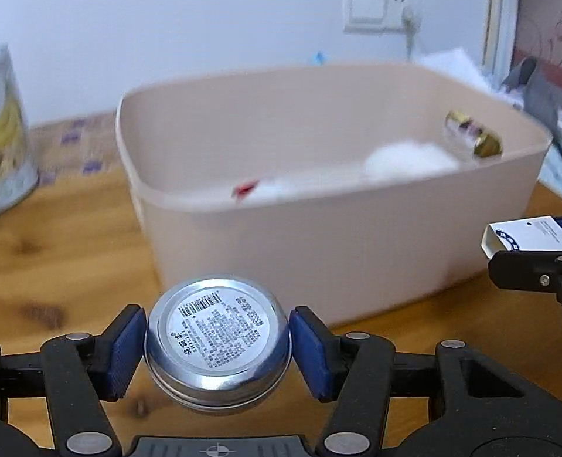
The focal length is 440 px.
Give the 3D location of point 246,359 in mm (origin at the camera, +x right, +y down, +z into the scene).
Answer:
(-9, 38, 123)

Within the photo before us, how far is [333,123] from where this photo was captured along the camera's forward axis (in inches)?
16.26

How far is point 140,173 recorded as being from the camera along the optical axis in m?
0.34

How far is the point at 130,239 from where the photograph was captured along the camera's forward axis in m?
0.35

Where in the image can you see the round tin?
(216, 344)

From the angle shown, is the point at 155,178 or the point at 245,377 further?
the point at 155,178

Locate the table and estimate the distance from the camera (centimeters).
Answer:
[32, 261], 32.4 centimeters

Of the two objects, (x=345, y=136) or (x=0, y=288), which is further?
(x=345, y=136)

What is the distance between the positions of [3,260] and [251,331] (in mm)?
296

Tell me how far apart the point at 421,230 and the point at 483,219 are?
0.06 m

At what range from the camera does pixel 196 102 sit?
0.35 metres

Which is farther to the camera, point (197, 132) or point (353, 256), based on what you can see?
point (197, 132)

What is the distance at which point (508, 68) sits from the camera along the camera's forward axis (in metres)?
0.84

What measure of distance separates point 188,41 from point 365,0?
0.32 meters

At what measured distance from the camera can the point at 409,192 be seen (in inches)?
8.43

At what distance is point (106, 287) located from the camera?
0.31 m

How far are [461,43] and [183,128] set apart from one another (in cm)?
73.2

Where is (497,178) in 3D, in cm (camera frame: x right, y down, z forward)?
(13.3, -2.9, 24.3)

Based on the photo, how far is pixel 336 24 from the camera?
2.244ft
